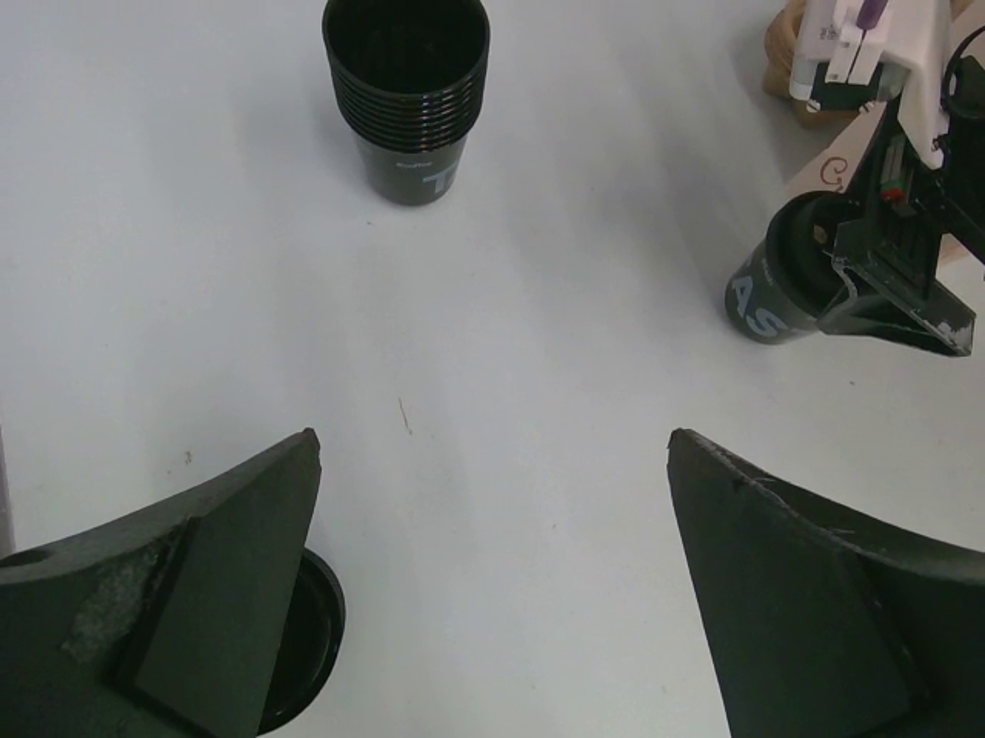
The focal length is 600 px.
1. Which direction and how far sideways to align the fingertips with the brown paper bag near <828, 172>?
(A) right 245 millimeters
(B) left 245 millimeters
A
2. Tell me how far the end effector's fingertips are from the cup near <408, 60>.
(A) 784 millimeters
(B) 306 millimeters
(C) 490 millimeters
B
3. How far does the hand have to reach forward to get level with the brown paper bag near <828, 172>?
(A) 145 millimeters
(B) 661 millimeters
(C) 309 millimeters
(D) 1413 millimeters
C
